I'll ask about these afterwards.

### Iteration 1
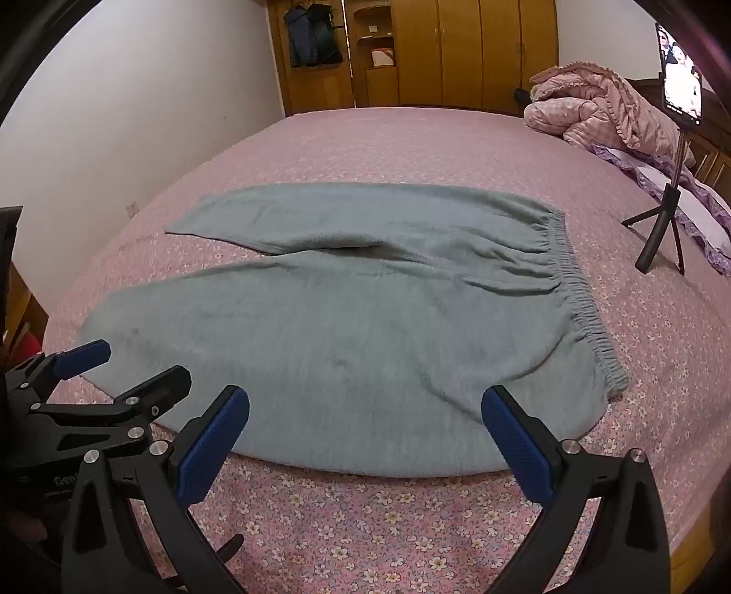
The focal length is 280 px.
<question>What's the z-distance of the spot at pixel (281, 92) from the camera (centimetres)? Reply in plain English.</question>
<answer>I'd estimate 245.0 centimetres.</answer>
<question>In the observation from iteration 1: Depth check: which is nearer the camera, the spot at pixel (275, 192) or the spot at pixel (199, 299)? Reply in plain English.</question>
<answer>The closer one is the spot at pixel (199, 299).</answer>
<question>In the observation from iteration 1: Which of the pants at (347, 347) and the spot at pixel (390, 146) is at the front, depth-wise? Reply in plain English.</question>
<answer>I'd say the pants at (347, 347).</answer>

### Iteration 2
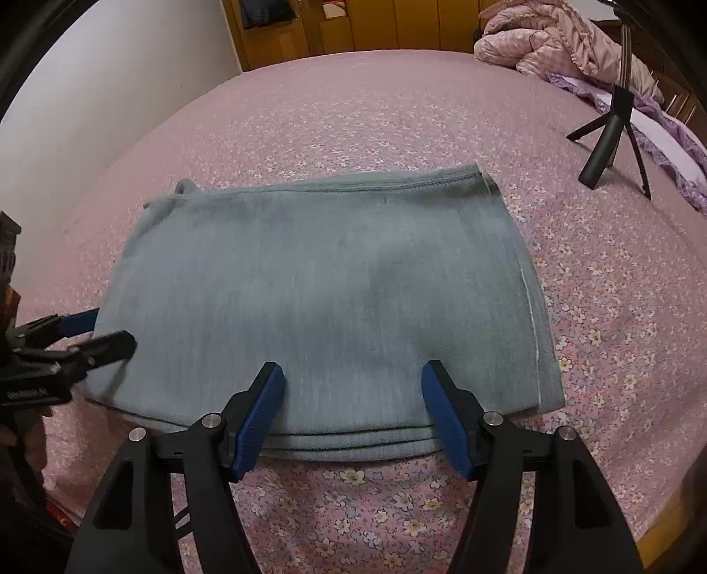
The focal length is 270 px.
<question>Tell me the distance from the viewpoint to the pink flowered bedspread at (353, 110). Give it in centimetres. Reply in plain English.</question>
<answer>Its depth is about 30.9 centimetres.</answer>
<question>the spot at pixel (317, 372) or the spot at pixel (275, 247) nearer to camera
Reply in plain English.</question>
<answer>That would be the spot at pixel (317, 372).</answer>
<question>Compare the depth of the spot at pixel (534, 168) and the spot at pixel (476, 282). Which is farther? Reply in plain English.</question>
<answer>It would be the spot at pixel (534, 168).</answer>
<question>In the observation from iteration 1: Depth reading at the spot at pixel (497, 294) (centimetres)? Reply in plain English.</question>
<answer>It's about 25.6 centimetres away.</answer>
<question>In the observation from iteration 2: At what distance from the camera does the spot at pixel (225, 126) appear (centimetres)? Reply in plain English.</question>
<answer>Estimated at 37.6 centimetres.</answer>

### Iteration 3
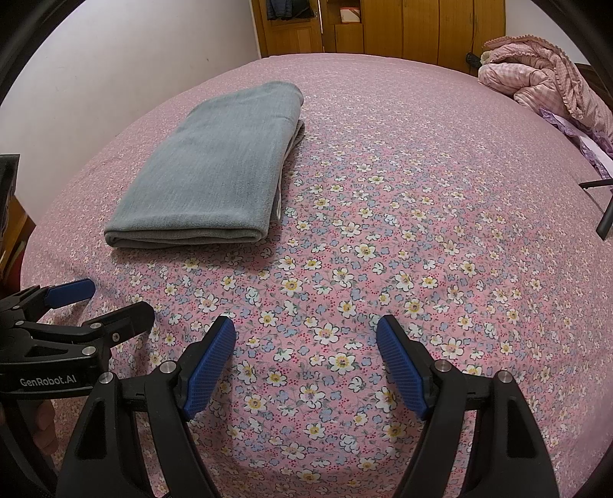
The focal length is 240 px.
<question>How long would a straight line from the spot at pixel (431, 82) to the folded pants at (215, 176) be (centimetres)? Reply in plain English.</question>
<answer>Straight line: 71.5 centimetres.</answer>
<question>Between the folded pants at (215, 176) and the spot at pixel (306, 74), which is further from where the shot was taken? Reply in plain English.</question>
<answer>The spot at pixel (306, 74) is more distant.</answer>
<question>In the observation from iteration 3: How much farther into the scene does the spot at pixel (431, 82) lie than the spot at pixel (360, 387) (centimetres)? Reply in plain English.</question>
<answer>by 36.5 centimetres</answer>
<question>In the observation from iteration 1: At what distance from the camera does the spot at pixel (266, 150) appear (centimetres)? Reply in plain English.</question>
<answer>It's roughly 72.6 centimetres from the lens.</answer>
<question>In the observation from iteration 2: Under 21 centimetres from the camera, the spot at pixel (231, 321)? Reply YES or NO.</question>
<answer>YES</answer>
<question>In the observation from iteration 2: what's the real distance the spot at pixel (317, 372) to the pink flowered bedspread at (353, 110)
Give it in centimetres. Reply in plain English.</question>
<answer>It comes to 35.1 centimetres.</answer>
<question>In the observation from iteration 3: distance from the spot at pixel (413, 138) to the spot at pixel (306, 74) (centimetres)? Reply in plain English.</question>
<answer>That's roughly 48.2 centimetres.</answer>
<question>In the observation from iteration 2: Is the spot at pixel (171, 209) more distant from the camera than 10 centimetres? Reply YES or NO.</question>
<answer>YES</answer>
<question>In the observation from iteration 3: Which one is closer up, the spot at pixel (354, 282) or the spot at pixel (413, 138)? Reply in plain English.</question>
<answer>The spot at pixel (354, 282), I think.</answer>
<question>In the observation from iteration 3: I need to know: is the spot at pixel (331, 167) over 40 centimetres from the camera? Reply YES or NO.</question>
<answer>NO</answer>
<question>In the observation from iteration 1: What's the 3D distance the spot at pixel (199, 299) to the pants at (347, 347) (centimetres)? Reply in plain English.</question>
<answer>Just about 19.2 centimetres.</answer>
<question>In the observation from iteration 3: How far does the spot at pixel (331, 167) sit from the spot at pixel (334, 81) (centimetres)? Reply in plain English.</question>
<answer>approx 40.2 centimetres</answer>
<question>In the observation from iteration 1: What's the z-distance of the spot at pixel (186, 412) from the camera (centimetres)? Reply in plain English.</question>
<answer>Roughly 20.5 centimetres from the viewpoint.</answer>
